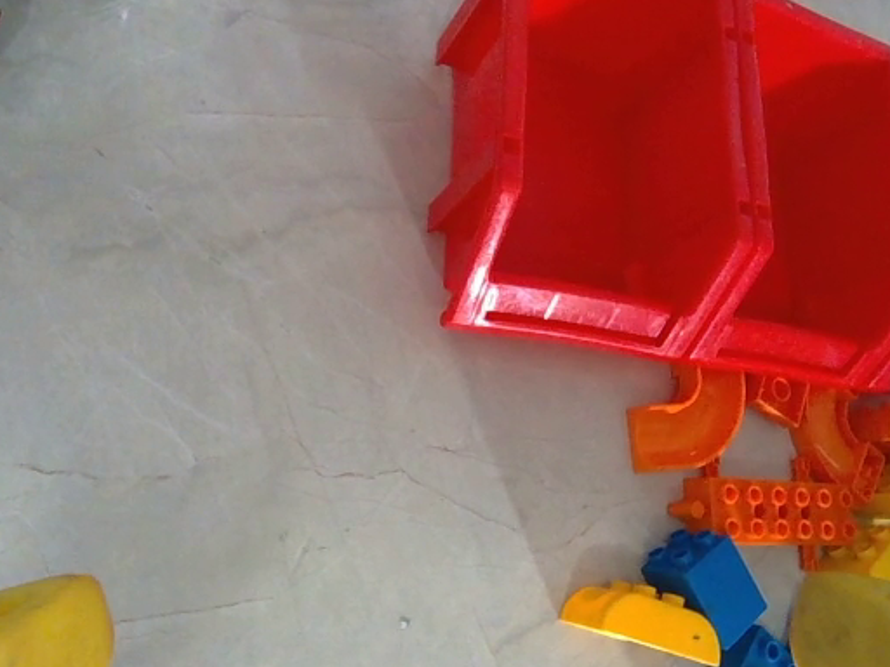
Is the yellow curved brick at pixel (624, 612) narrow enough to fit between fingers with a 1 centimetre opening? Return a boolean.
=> False
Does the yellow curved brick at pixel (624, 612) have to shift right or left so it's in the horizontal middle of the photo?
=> Left
